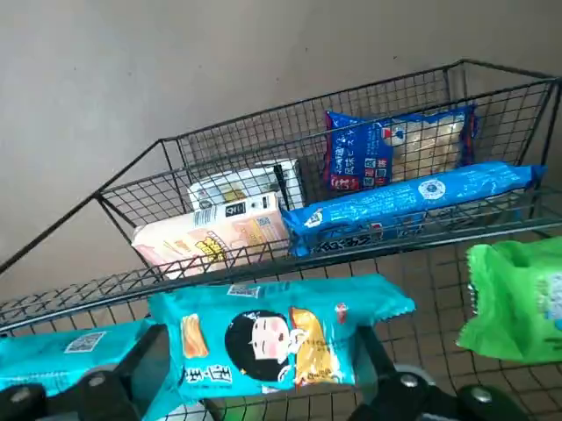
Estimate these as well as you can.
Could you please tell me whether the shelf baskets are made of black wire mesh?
Yes, the shelf baskets are made of black wire mesh.
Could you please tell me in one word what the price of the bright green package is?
Unknown
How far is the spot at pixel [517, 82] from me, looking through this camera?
45.4 cm
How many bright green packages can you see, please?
There is one bright green package.
